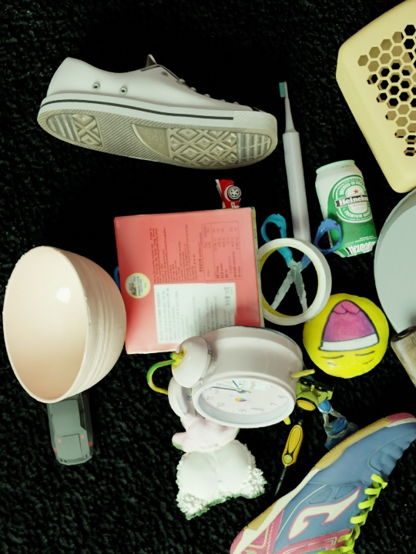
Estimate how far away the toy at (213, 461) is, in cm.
74.8
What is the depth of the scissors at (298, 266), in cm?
76.8
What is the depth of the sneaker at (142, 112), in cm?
75.6
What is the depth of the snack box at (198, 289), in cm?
73.5
